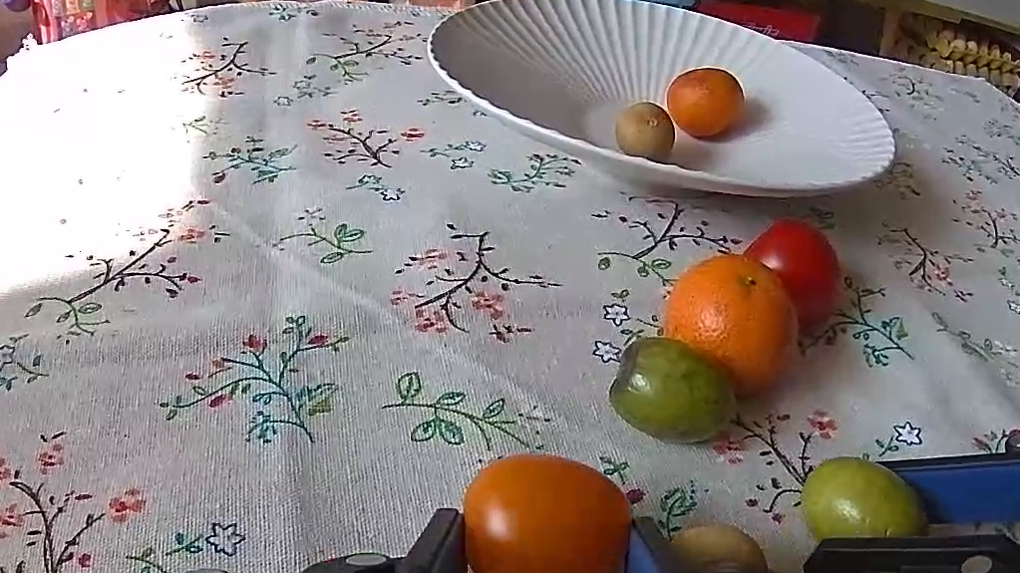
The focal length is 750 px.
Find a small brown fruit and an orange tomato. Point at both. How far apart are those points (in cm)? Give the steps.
Small brown fruit: at (644, 130), depth ~ 29.7 cm
Orange tomato: at (547, 523), depth ~ 13.9 cm
Offset in the image plane ~ 13.3 cm
Depth offset = 29.7 - 13.9 = 15.8 cm
Total distance = sqrt(offset in the image plane**2 + depth offset**2) = sqrt(13.3**2 + 15.8**2) = 20.7 cm
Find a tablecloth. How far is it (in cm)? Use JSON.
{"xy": [169, 276], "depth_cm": 22.7}
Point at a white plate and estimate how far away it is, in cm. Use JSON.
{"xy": [527, 57], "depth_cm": 33.8}
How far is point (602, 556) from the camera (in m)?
0.14
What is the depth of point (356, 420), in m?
0.20
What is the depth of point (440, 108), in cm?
34.0
